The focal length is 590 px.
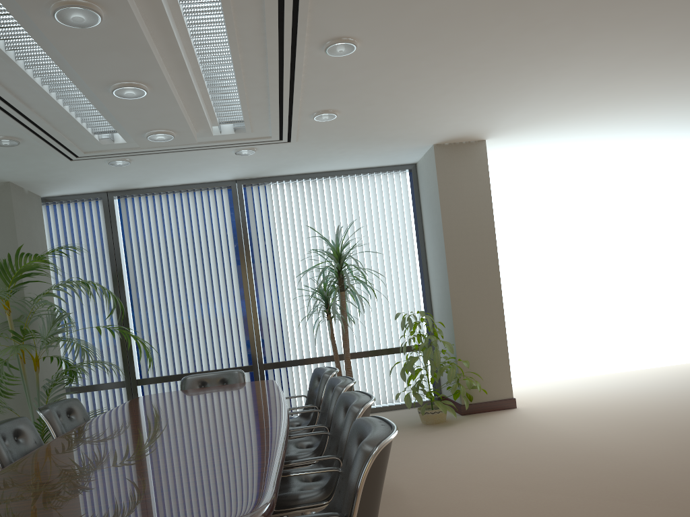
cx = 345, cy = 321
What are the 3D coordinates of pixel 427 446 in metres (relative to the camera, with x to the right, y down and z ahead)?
(0.76, 1.15, 5.47)

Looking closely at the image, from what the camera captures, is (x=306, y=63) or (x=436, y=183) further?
(x=436, y=183)

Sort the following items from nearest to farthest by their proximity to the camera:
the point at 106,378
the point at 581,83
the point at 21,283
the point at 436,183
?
1. the point at 581,83
2. the point at 21,283
3. the point at 436,183
4. the point at 106,378

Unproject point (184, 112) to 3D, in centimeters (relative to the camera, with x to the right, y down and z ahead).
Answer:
(-116, -152, 431)

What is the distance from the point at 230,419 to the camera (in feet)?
12.3

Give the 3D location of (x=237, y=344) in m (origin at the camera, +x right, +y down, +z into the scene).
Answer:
(-1.32, 0.28, 7.32)

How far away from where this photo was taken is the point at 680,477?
3910mm

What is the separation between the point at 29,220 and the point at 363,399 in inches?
199

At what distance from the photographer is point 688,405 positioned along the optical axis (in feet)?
19.4

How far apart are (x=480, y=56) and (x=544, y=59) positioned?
1.88 ft

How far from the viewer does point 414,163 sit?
24.3ft

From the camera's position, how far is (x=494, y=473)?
4.44 m

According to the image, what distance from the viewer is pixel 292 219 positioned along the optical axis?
738cm

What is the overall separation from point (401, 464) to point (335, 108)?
3.05 m

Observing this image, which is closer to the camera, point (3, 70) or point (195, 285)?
point (3, 70)

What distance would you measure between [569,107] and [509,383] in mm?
2957

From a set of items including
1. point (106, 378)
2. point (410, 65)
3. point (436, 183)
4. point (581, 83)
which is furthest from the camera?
point (106, 378)

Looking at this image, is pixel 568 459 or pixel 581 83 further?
pixel 581 83

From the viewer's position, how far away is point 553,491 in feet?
12.9

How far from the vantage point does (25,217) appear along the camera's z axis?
21.0ft

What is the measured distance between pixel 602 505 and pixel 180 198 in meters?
5.76

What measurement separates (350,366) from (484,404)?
157 cm

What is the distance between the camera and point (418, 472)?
4687 mm
